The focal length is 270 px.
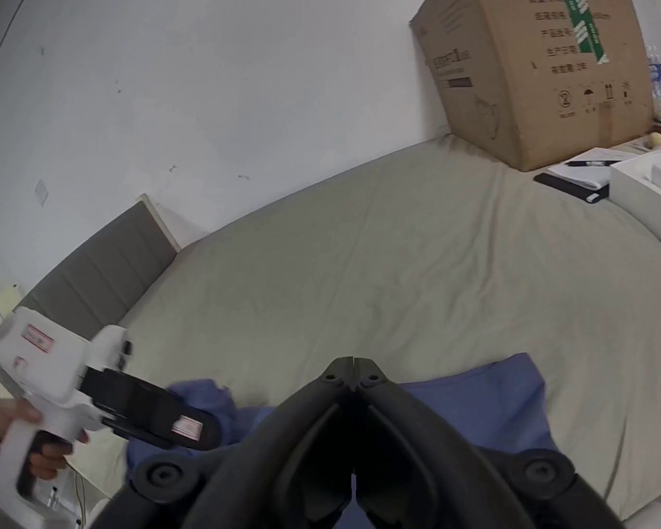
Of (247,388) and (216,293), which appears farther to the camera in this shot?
(216,293)

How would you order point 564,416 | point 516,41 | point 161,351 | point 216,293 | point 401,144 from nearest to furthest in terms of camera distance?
point 564,416 < point 516,41 < point 161,351 < point 216,293 < point 401,144

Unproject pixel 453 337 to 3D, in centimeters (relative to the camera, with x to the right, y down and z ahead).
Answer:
(13.7, 8.3, 28.0)

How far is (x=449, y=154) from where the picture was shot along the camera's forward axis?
0.75 metres

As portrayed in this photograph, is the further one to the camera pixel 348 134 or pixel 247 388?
pixel 348 134

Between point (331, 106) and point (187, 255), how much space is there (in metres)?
0.93

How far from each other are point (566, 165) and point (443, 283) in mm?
404

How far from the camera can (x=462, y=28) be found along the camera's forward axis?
0.42 m

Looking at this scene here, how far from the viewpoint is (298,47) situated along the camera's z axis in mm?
852

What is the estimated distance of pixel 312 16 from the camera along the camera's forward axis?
0.77m

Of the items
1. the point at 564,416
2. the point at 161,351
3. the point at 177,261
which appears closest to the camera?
the point at 564,416

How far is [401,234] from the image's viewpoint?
1.641ft

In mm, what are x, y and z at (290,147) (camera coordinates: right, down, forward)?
(-177, -496, 1092)

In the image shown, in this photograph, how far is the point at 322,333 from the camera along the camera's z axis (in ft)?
1.25

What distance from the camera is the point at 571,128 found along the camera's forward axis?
397 millimetres

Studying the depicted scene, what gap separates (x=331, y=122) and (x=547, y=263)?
0.98 metres

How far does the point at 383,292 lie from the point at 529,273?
207mm

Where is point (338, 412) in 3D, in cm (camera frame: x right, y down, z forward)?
(0.2, 4.6, 7.7)

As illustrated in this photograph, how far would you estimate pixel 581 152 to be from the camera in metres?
0.42

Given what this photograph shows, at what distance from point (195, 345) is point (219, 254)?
0.49m

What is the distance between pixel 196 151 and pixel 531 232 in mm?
1322

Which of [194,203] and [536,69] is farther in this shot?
[194,203]

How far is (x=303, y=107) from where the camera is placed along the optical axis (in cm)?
99.3
